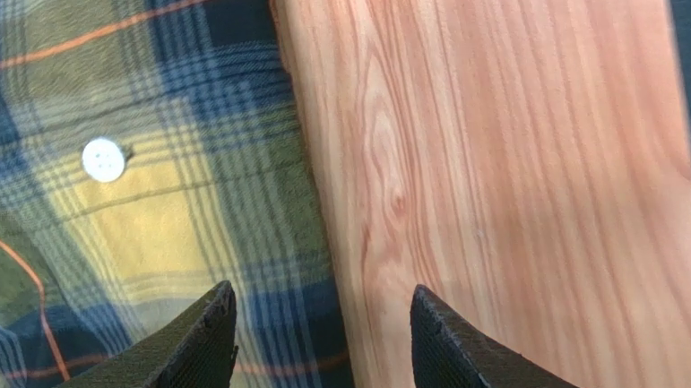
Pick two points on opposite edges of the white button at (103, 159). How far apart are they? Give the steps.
True size ≈ 1.5 cm
Edge pixels: (86, 144), (121, 175)
Apparent size = sqrt((121 - 86)^2 + (175 - 144)^2) = 47 px
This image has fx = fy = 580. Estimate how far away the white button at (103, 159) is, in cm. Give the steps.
Distance from the camera = focal length * true size / apparent size = 580 * 1.5 / 47 = 18.5 cm
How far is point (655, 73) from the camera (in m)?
0.134
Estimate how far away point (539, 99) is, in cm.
14.7
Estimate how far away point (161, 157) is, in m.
0.166
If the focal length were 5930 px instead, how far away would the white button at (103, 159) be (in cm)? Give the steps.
Distance from the camera = focal length * true size / apparent size = 5930 * 1.5 / 47 = 189.3 cm
